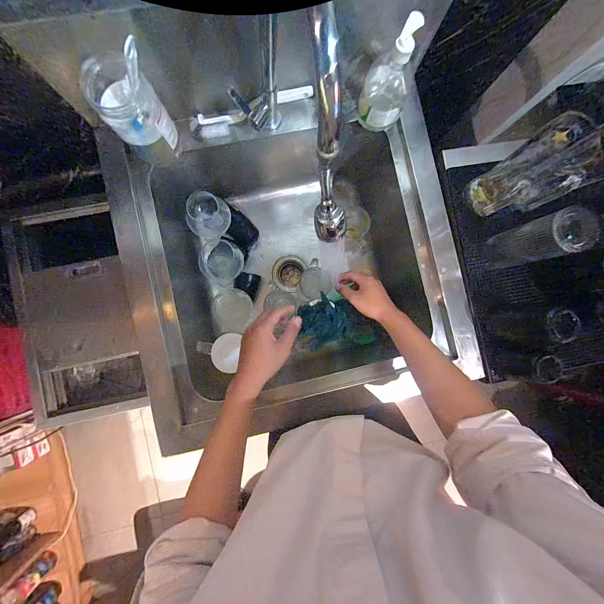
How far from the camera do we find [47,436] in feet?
3.595

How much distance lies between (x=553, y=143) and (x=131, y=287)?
74.9 centimetres

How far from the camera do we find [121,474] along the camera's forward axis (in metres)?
1.246

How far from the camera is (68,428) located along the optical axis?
1162 mm

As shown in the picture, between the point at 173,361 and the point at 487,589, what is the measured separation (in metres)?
0.499

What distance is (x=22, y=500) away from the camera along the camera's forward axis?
1062 millimetres

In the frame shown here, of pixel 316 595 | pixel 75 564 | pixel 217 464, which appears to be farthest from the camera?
pixel 75 564

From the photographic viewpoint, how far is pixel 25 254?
69.7 cm

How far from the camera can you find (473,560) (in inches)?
7.35

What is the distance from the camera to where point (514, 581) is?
0.169 meters

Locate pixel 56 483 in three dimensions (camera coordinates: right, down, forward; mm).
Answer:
(-1063, 785, 1140)

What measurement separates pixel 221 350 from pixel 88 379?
56.4 centimetres

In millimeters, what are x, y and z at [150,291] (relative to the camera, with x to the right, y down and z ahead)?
(-288, -20, 501)

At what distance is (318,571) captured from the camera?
20.8cm

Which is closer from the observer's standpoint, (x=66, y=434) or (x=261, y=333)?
(x=261, y=333)

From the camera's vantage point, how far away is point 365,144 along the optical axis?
65.6 centimetres

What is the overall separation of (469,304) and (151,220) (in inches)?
25.69

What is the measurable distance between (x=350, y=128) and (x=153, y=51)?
42.2 cm

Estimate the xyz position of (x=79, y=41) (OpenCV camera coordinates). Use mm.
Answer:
(-315, -369, 372)

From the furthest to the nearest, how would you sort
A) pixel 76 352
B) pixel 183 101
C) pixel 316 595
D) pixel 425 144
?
pixel 76 352 → pixel 425 144 → pixel 183 101 → pixel 316 595

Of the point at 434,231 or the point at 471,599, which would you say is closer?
the point at 471,599

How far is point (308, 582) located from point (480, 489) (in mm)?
200

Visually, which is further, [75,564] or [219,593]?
[75,564]
